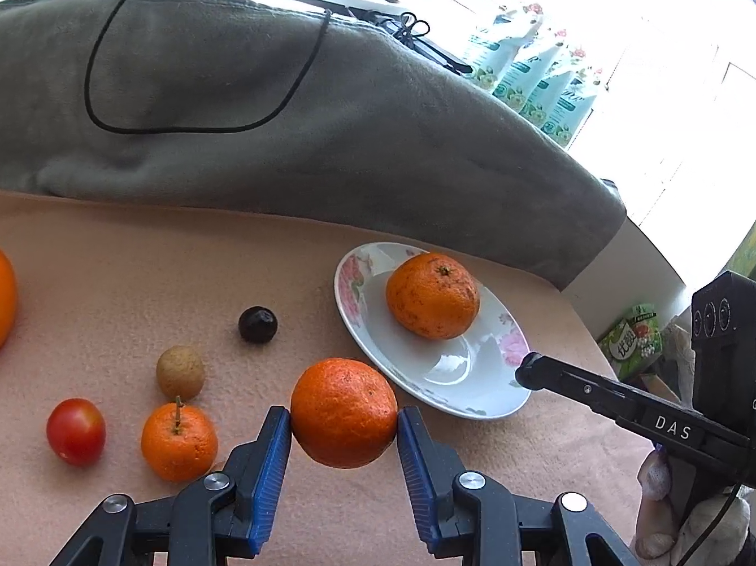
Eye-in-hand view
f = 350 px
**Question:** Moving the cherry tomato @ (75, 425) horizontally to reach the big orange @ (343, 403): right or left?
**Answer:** right

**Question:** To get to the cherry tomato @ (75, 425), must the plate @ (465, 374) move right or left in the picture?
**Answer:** left

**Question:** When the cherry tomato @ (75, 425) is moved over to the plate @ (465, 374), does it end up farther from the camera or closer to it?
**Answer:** farther

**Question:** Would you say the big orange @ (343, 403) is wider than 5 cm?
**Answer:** Nope

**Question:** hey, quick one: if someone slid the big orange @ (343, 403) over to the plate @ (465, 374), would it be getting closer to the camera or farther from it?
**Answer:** farther

